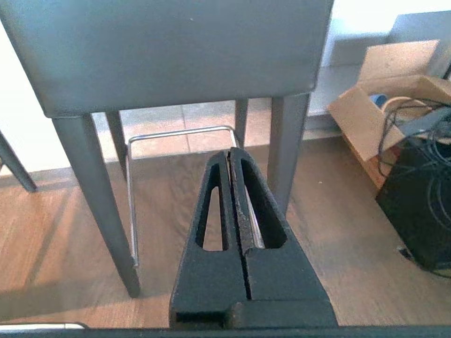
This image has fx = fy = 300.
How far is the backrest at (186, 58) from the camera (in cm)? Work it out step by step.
True size ≈ 36.8 cm
Opposite edges: (19, 58), (320, 58)
Size in the image = 320 - 19 = 301 px
Distance from the camera = focal length * true size / size in the image = 300 * 36.8 / 301 = 36.7 cm
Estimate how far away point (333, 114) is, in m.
1.034
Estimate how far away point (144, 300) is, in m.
0.749
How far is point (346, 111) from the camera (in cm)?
99.8
